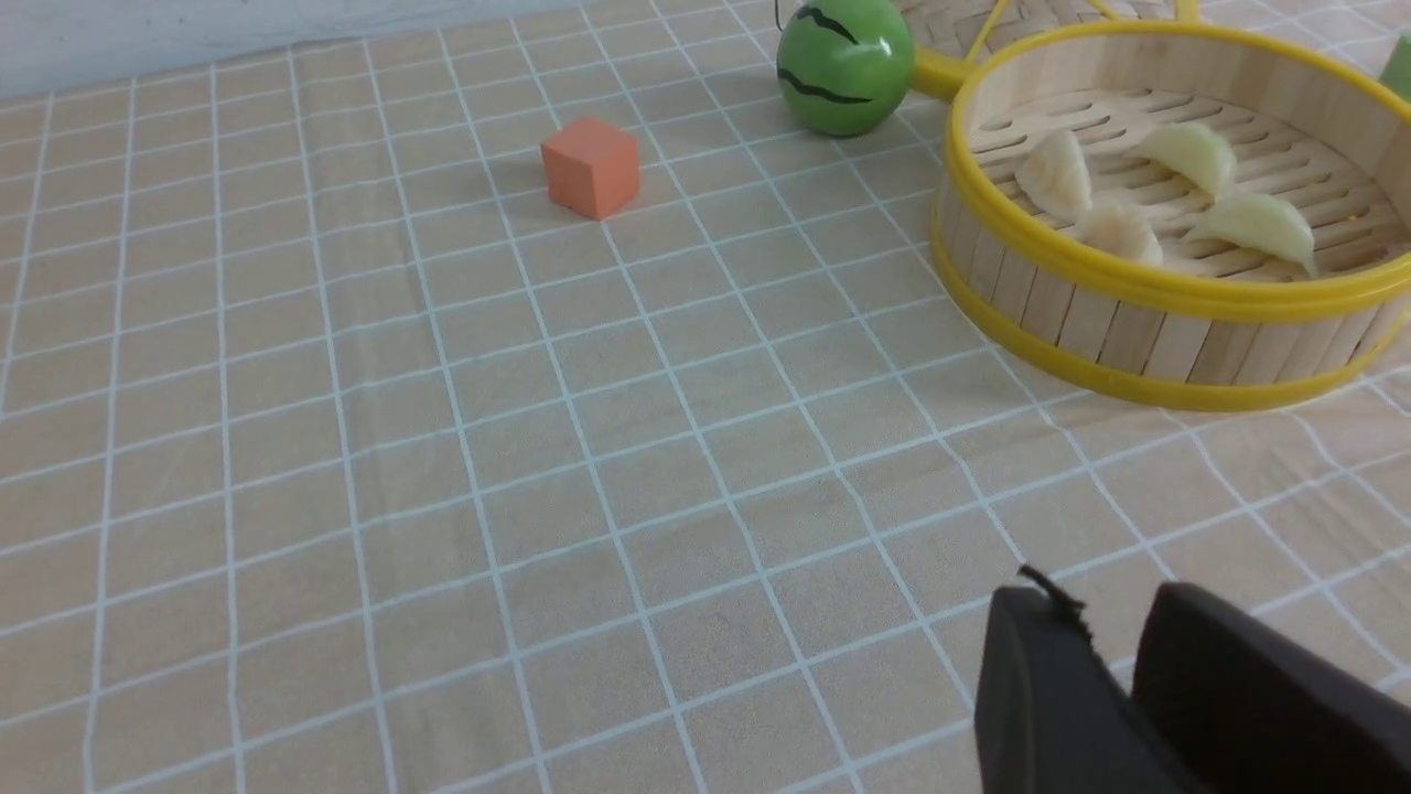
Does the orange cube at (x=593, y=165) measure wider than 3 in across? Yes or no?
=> No
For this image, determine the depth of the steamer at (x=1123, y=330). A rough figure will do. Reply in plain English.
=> The steamer at (x=1123, y=330) sits about 16 in away.
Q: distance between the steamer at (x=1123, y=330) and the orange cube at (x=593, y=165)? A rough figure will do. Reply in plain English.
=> roughly 10 in
